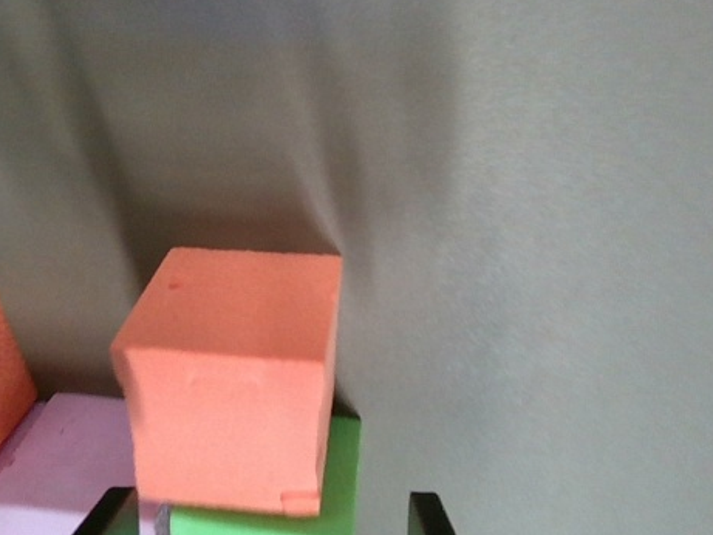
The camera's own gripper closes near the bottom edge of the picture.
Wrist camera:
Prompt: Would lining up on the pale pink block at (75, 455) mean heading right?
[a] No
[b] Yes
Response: [a]

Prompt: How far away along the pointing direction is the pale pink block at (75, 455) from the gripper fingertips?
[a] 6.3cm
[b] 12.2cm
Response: [a]

